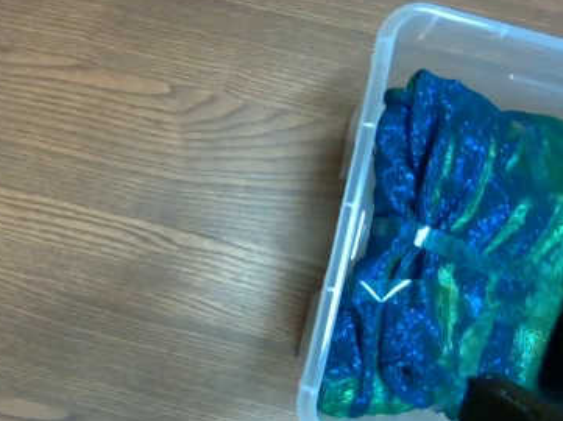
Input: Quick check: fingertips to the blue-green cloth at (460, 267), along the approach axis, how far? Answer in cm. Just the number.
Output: 18.6
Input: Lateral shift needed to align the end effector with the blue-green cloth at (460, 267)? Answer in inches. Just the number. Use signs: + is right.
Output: 5.5
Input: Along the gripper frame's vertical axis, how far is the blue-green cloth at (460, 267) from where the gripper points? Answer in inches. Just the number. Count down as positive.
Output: 3.6
